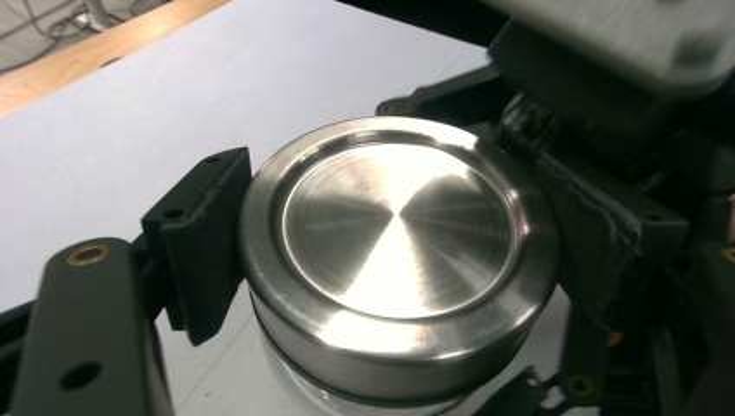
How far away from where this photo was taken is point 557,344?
238 mm

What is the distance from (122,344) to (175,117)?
1.122 ft

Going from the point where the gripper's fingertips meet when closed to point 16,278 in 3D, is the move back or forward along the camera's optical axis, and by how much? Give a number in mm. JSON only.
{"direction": "forward", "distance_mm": 129}

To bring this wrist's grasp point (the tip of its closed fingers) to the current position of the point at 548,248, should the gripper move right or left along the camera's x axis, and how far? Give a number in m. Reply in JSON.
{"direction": "right", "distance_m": 0.035}

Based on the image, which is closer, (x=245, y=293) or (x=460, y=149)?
(x=460, y=149)

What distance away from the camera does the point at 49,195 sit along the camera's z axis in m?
0.28

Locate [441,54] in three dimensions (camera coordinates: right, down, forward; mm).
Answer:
(87, -182, 445)

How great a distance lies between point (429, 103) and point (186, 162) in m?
0.24

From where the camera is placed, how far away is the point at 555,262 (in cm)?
8.0

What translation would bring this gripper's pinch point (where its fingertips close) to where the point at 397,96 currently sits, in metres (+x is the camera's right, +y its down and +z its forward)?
(0.026, -0.111, 0.282)

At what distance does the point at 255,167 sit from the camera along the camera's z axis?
31.2 cm

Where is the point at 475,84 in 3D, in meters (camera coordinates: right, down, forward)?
(0.039, -0.045, 0.136)

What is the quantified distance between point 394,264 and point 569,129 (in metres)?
0.07

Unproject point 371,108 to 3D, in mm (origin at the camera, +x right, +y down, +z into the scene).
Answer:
(4, -99, 372)

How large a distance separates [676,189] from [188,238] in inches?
4.78

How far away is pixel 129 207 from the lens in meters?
0.28

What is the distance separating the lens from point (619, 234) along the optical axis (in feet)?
0.24

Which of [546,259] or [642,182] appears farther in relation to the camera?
[642,182]

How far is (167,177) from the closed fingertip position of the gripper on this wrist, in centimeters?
25.3

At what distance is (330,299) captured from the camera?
0.07 meters

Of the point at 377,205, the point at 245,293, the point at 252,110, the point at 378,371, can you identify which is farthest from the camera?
the point at 252,110

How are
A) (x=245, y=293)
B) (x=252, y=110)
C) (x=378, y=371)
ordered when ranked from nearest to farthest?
(x=378, y=371), (x=245, y=293), (x=252, y=110)

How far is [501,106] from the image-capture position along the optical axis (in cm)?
14.0

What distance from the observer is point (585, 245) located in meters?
0.08

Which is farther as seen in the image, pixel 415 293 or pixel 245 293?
pixel 245 293

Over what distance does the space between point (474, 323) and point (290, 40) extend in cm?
44.6

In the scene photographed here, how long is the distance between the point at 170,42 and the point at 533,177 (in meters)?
0.46
